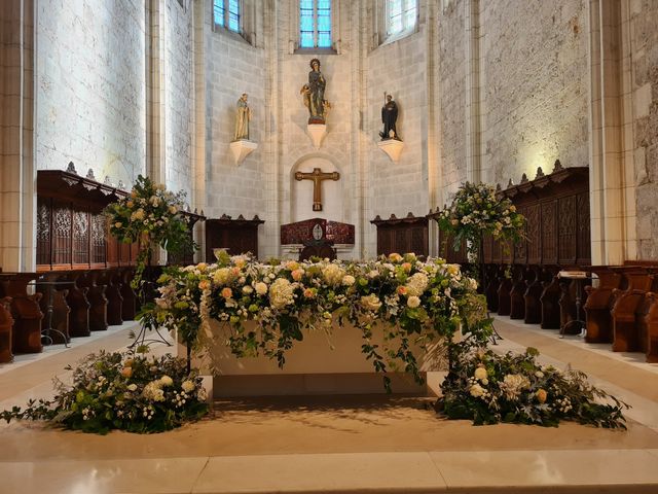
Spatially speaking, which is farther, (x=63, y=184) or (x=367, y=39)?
(x=367, y=39)

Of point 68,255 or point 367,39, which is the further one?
point 367,39

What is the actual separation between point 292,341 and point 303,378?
58cm

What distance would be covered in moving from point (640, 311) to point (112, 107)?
32.2ft

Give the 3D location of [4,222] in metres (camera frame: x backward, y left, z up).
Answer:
(-7.39, 4.11, 0.31)

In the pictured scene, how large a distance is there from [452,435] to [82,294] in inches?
274

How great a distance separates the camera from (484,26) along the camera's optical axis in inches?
557

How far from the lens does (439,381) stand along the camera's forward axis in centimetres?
504

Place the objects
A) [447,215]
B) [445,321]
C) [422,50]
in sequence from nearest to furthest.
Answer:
[445,321] → [447,215] → [422,50]

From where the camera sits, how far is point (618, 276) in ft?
24.4

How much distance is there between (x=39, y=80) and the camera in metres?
8.49

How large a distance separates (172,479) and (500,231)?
213 inches

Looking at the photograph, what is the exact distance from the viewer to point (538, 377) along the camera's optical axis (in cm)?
406

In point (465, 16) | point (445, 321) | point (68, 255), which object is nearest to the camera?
point (445, 321)

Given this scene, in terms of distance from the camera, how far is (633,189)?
790 centimetres

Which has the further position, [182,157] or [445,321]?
[182,157]

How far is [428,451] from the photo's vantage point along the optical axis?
325 centimetres

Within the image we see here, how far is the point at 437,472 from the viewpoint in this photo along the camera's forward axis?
2.89 m

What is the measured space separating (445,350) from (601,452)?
1349mm

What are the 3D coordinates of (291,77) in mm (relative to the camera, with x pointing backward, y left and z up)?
(-19875, 1279, 5766)

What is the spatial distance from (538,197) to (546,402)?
7.10m

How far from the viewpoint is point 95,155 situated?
1064 centimetres

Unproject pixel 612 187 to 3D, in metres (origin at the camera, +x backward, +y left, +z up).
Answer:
(-8.03, -3.90, 0.81)
